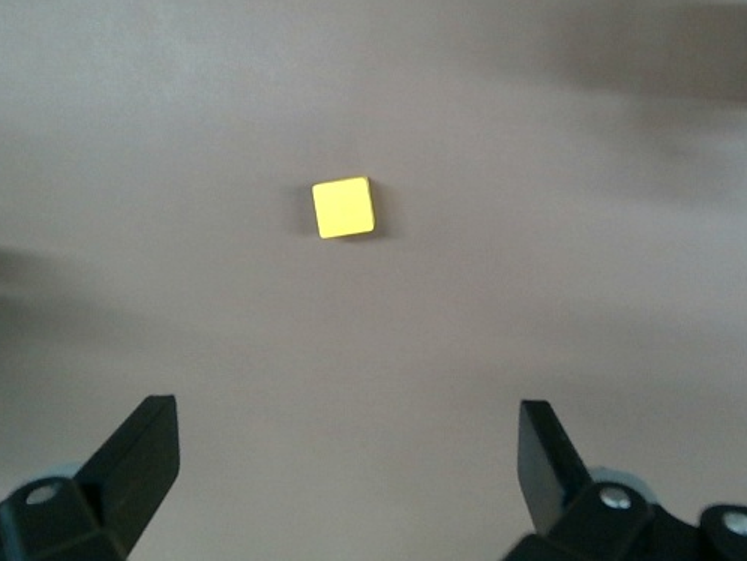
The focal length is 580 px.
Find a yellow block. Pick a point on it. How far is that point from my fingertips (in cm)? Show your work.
Where the fingertips would meet: at (353, 414), depth ≈ 16.4 cm
Yellow block: at (344, 201), depth ≈ 52.8 cm
Ahead = object depth - fingertip depth = 52.8 - 16.4 = 36.4 cm
Right of the fingertips ≈ -3.3 cm
Down from the fingertips ≈ -6.1 cm
Straight-line distance = sqrt(ahead^2 + right^2 + down^2) = sqrt(36.4^2 + (-3.3)^2 + (-6.1)^2) = 37.1 cm
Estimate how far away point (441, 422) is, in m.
0.592
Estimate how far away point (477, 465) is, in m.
0.595
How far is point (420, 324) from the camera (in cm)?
58.5
